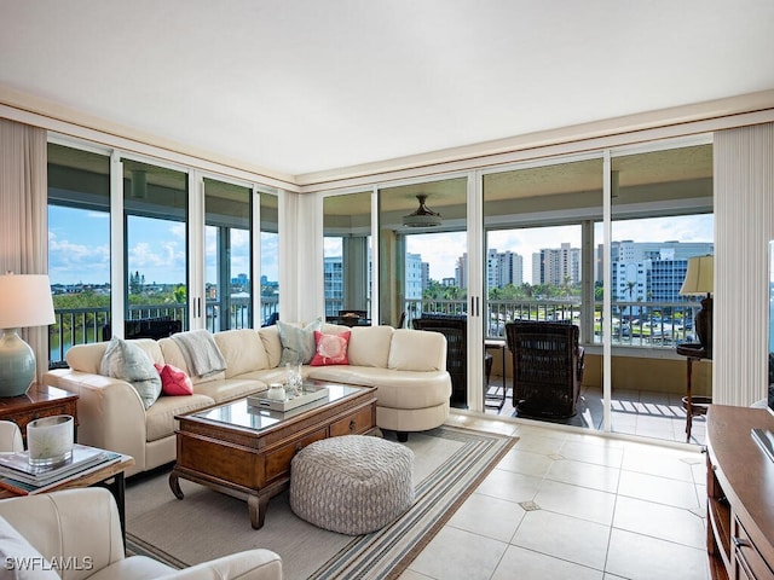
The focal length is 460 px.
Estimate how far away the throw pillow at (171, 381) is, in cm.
350.6
